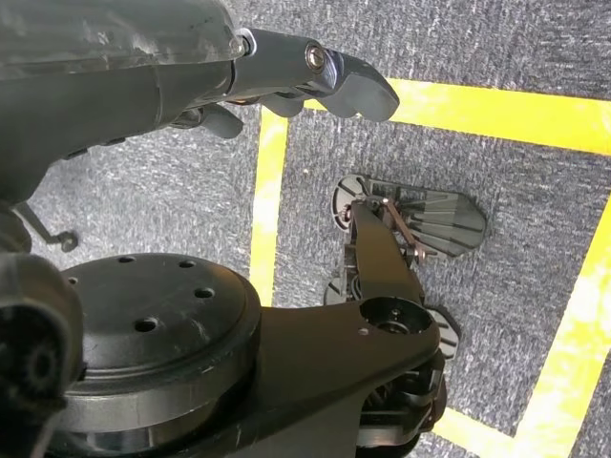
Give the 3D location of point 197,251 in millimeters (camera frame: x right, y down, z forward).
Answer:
(-227, 47, 854)

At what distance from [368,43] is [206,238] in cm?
47.7

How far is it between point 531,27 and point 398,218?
265mm

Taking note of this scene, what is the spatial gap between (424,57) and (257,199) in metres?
0.36

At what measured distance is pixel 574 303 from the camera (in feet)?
1.68

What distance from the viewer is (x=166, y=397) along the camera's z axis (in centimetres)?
13.4

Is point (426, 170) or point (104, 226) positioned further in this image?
point (104, 226)

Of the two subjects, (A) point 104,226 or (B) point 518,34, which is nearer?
(B) point 518,34

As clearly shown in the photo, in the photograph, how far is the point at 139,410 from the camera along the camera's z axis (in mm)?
131

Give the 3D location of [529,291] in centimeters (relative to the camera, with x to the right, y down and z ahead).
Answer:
(28.5, 8.0, 53.4)

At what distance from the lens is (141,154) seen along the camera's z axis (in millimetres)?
880

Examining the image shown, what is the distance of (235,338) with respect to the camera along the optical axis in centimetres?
15.6

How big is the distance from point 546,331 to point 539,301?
0.04m

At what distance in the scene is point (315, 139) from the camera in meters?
0.65

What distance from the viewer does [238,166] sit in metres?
0.75

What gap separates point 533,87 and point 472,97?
6.7 cm

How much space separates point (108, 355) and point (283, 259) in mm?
603

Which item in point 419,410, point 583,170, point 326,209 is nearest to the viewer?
point 419,410

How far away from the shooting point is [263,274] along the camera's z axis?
77.1 cm

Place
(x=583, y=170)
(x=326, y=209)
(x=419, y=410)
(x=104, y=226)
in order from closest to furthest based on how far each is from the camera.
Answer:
(x=419, y=410), (x=583, y=170), (x=326, y=209), (x=104, y=226)

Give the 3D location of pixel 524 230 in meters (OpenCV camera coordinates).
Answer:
(0.273, 0.002, 0.521)

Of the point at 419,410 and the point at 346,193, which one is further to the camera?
the point at 346,193

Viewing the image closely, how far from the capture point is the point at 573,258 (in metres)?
0.50
